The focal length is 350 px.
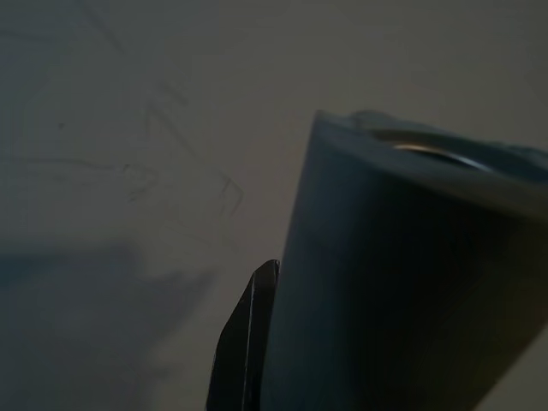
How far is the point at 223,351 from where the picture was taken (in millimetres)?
71

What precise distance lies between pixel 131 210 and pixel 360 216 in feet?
0.43

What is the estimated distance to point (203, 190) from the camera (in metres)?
0.19

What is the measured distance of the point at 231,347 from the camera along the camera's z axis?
0.07 m

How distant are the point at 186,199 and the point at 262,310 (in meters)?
0.13

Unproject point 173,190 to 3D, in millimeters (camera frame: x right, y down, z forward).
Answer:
(-55, -6, 189)

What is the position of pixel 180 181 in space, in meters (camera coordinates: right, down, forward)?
(-0.051, -0.011, 0.188)

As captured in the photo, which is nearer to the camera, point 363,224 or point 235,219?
point 363,224

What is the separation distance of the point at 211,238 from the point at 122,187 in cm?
5.5

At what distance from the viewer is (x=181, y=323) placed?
203mm

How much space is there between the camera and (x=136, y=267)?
0.630 ft

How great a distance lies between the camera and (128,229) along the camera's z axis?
18.6cm

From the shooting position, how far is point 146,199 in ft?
0.61

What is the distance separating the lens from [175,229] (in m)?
0.19

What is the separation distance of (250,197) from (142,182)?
5.9 cm

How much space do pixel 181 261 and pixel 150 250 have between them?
0.02m

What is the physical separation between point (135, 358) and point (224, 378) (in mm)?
163

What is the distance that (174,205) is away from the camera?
19.1 centimetres

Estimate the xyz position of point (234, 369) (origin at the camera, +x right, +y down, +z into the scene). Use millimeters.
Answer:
(-8, 33, 67)
